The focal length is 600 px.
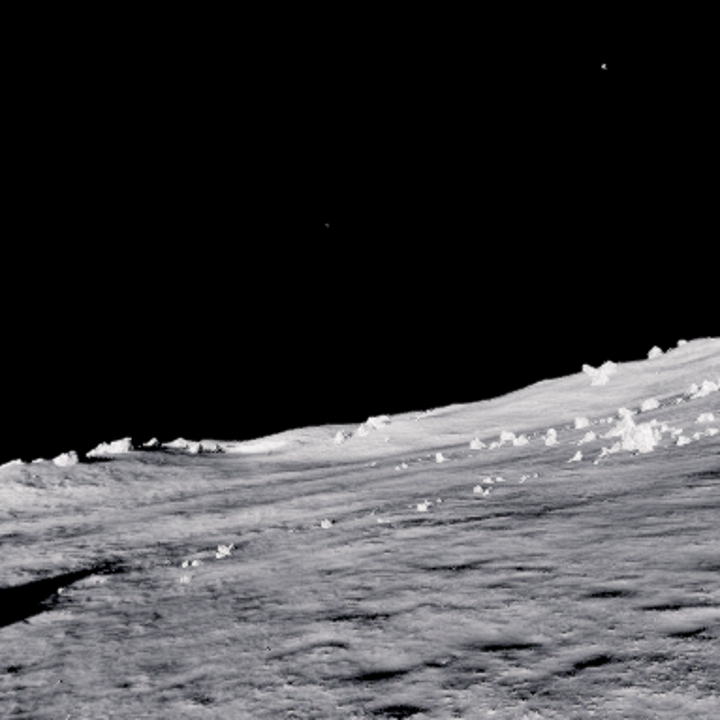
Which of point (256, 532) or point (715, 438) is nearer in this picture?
point (256, 532)

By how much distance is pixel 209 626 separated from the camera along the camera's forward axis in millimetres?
11741

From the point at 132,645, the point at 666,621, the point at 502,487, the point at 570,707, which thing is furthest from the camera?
the point at 502,487

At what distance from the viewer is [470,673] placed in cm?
678

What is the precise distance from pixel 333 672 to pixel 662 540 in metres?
7.48

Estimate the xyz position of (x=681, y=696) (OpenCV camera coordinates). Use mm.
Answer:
(3120, 3281, 5280)

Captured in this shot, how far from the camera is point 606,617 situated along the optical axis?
7.77 meters

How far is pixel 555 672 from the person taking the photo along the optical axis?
637 centimetres

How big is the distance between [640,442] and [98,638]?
1141 inches

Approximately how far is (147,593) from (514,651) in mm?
13538

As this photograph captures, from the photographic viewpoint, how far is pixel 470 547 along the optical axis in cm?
1432

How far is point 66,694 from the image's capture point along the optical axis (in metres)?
9.25

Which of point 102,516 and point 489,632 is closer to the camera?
point 489,632

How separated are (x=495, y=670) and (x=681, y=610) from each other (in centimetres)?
283

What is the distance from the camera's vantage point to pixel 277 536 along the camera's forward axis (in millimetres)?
23909

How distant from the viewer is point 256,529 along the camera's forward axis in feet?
90.8

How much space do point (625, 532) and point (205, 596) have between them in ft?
34.6

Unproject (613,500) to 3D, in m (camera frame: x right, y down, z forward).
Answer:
(7.59, 4.33, 17.22)

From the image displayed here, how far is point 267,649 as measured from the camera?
932cm

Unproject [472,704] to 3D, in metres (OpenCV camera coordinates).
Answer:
(1.22, 3.76, 5.99)

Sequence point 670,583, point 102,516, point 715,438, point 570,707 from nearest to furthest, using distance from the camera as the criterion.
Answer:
point 570,707, point 670,583, point 715,438, point 102,516

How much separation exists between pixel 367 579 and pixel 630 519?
665 cm

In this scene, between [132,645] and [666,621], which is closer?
[666,621]
